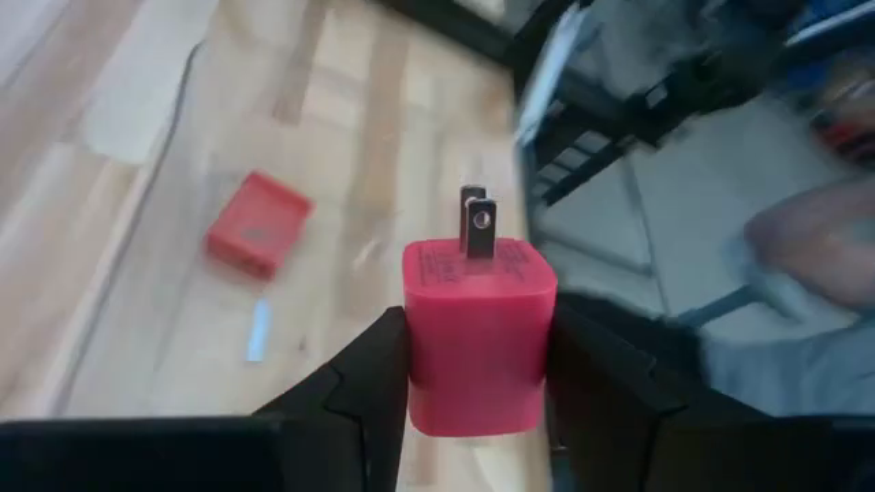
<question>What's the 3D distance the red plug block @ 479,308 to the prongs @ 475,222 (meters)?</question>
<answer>0.021 meters.</answer>
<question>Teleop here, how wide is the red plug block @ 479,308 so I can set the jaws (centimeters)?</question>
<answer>3.2 centimeters.</answer>
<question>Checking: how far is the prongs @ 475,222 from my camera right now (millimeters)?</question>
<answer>103 millimeters.</answer>
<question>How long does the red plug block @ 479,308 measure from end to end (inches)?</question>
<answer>2.3 inches.</answer>
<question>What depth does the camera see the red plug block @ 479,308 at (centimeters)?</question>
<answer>9.4 centimeters.</answer>
